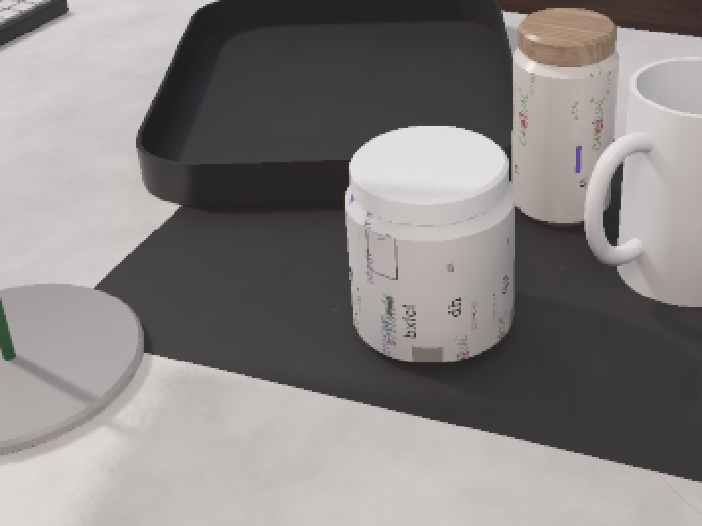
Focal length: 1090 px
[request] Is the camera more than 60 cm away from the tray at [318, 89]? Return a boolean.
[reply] true
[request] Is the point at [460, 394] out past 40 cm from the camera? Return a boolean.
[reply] true
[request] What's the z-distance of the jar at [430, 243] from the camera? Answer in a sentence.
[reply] The jar at [430, 243] sits about 50.2 cm away.
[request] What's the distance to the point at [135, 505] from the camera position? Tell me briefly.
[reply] Depth: 48.8 cm.
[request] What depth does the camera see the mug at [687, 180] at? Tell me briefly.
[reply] About 53.3 cm.
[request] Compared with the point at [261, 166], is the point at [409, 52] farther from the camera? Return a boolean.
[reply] true
